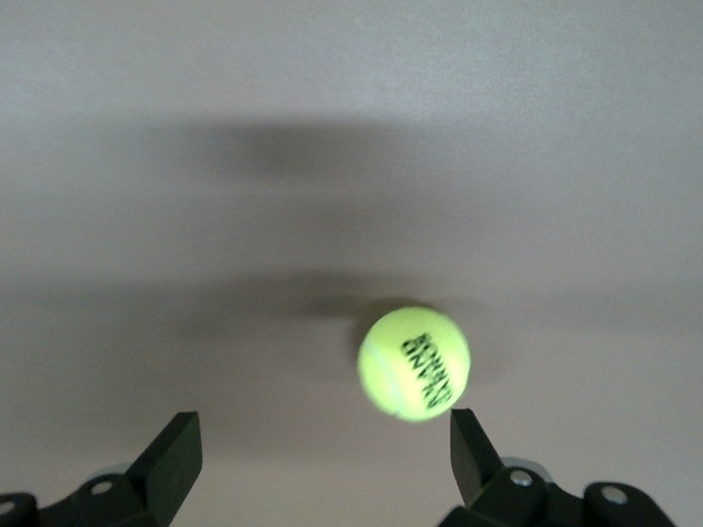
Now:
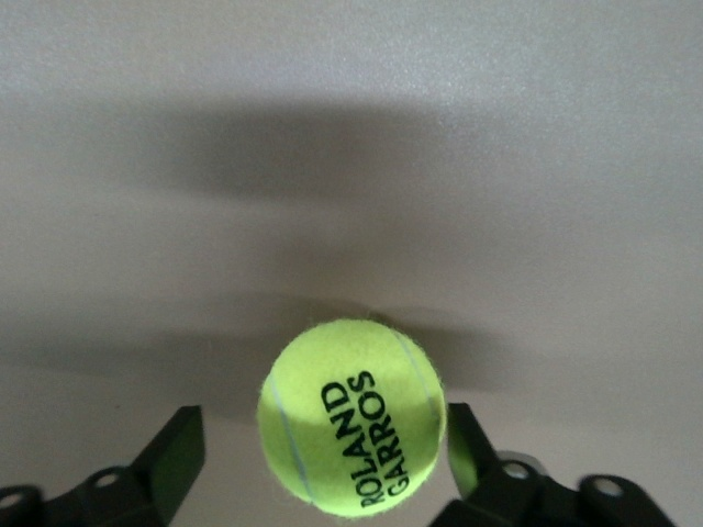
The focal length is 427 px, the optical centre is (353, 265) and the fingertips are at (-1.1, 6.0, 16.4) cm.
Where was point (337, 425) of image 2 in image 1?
[413, 362]
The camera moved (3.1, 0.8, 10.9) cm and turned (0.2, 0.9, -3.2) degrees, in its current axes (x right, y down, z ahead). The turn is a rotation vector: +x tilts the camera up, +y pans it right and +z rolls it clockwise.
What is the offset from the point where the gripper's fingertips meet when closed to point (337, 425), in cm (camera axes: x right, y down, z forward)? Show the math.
Same point in image 1: (413, 362)
Lens distortion: small
Corrected for the turn = (413, 362) rotated by (-0.2, -0.9, 3.2) degrees = (401, 366)
Shift in x = 401 - 337 = 64 px
Pixels from centre = 401 - 353 = 48 px
Depth = (focal length · move right - pixels from centre · move ahead) / shift = (427 · 3.1 - 48 · 10.9) / 64 = (1323.7 - 523.2) / 64 = 800.5 / 64 = 12.5 cm
Right of the camera = (x - centre x) · depth / focal length = (337 - 353) · 12.5 / 427 = -0.5 cm
Down from the camera = (y - centre y) · depth / focal length = (425 - 265) · 12.5 / 427 = 4.7 cm
Offset = (right, down, depth) - fingertips = (-0.5, 4.7, 12.5) - (-1.1, 6.0, 16.4) = (0.6, -1.3, -3.9) cm
Would the fingertips close on that exact spot? maybe
